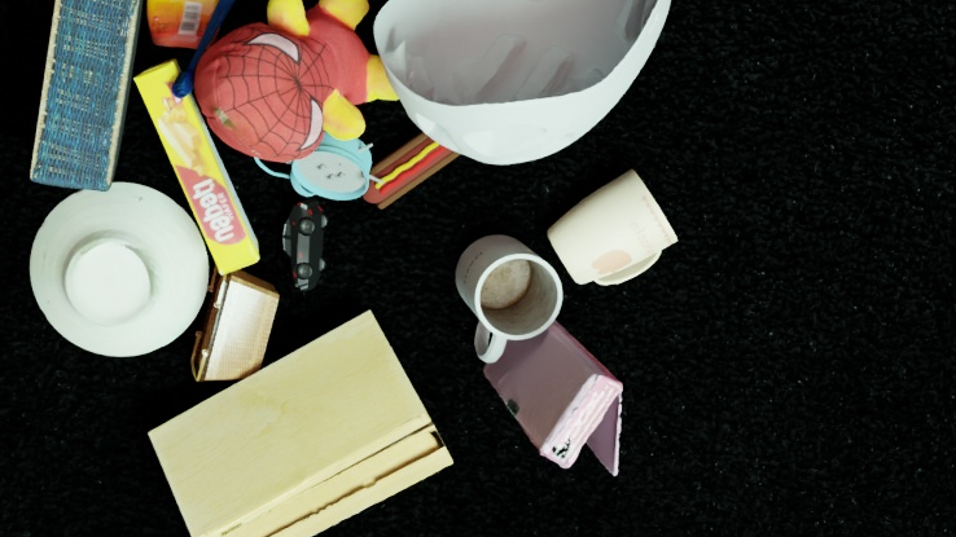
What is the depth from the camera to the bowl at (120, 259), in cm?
114.7
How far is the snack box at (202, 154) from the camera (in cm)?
111.9
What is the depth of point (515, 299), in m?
1.12
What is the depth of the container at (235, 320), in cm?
117.0
